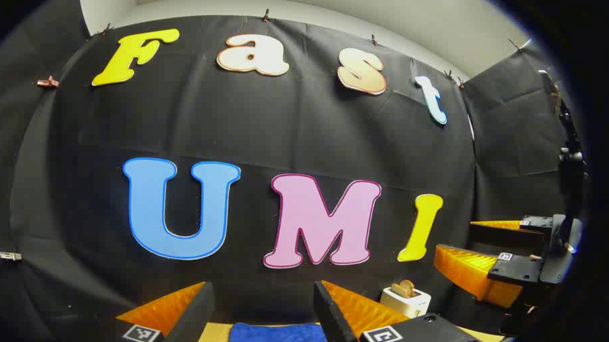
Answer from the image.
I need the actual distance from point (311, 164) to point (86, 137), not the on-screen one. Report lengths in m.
About 0.72 m apart.
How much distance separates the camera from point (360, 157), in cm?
Somewhere near 66 cm.
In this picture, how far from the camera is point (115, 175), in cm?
42 cm or so.
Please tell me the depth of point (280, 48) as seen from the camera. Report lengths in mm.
Around 641 mm.
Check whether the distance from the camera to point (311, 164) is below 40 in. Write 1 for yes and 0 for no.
1
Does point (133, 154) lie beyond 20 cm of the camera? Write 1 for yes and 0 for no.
1
